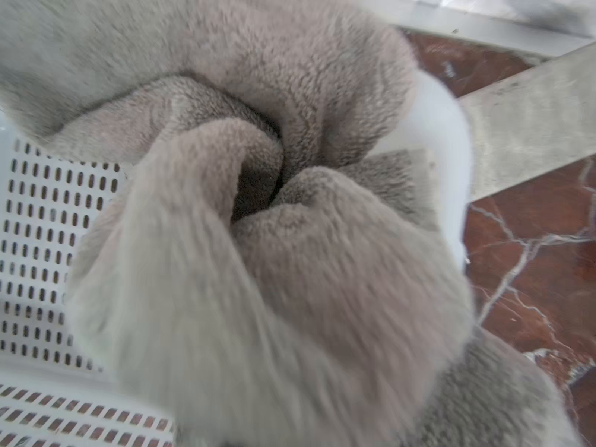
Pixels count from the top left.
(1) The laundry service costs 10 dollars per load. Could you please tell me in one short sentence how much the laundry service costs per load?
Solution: The laundry service costs 10 dollars per load.
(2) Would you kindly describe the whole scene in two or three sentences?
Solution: A bunched-up, fluffy greyish-beige cloth fills most of the view, slightly blurred. It is over a white plastic basket with rows of slots. To the right there is a reddish-brown, marble-like surface with pale veins, crossed by a grey strip.
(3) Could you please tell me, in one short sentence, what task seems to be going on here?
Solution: A soft cloth seems to be being put into or taken out of a basket.
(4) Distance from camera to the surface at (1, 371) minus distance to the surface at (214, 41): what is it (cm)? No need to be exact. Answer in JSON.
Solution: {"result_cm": 12}
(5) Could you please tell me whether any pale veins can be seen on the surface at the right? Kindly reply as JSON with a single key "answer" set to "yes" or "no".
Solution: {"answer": "yes"}
